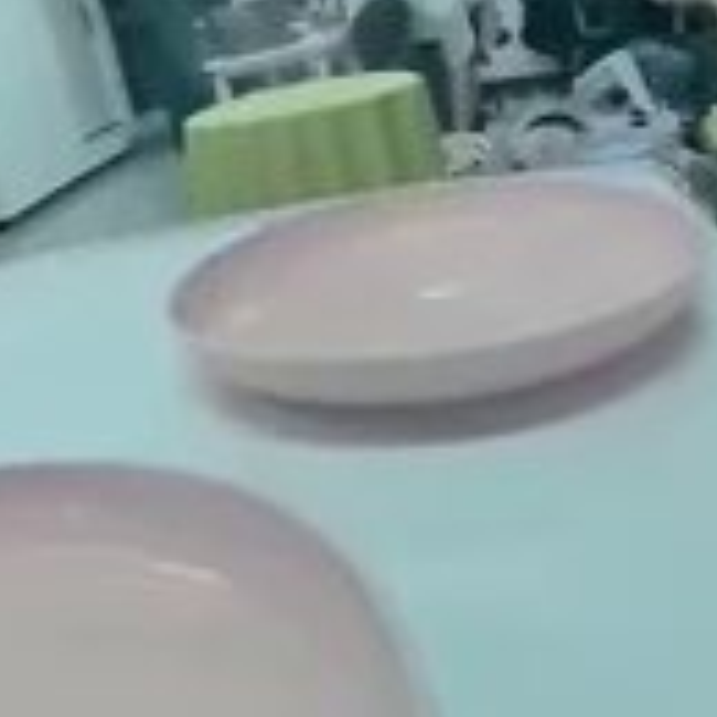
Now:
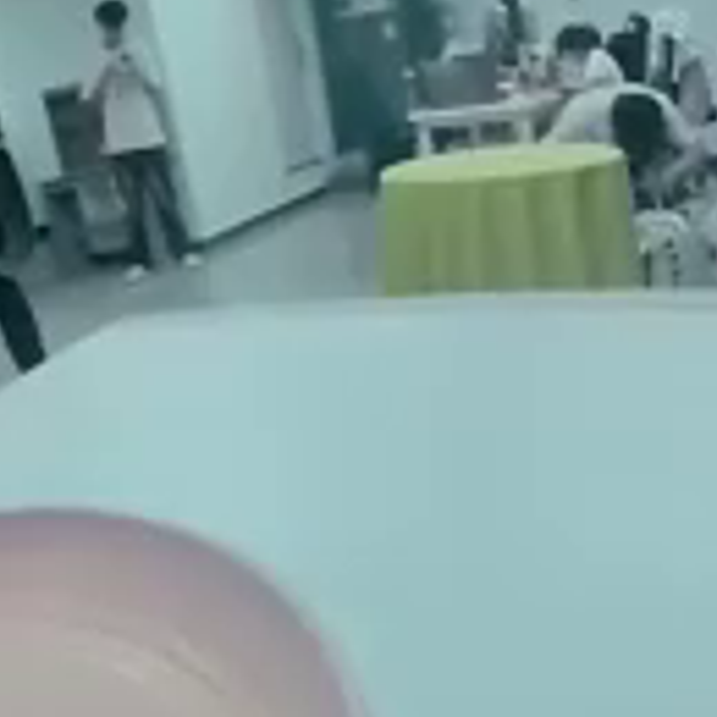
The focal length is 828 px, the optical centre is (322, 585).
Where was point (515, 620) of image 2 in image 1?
[405, 450]
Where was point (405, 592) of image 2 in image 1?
[298, 446]
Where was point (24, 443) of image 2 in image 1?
out of view
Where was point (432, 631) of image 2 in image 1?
[331, 471]
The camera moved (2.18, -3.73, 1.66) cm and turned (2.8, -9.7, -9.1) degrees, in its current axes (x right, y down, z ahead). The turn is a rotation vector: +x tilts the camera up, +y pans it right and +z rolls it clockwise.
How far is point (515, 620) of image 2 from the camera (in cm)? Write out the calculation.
Same point in image 1: (405, 450)
Lens distortion: small
Corrected for the turn = (405, 450) rotated by (-2.8, 9.7, 9.1) degrees = (567, 514)
Parallax in y = 514 - 620 = -106 px
Pixels from centre = 514 - 585 = -71 px
Depth = (focal length · move down - pixels from centre · move ahead) / parallax = (828 · (-3.73) - (-71) · 1.66) / (-106) = (-3088.44 - (-117.86)) / (-106) = -2970.58 / (-106) = 28.0 cm
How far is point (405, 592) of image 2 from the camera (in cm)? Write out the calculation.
Same point in image 1: (298, 446)
Lens distortion: small
Corrected for the turn = (298, 446) rotated by (-2.8, 9.7, 9.1) degrees = (457, 495)
Parallax in y = 495 - 592 = -97 px
Pixels from centre = 495 - 585 = -90 px
Depth = (focal length · move down - pixels from centre · move ahead) / parallax = (828 · (-3.73) - (-90) · 1.66) / (-97) = (-3088.44 - (-149.4)) / (-97) = -2939.04 / (-97) = 30.3 cm
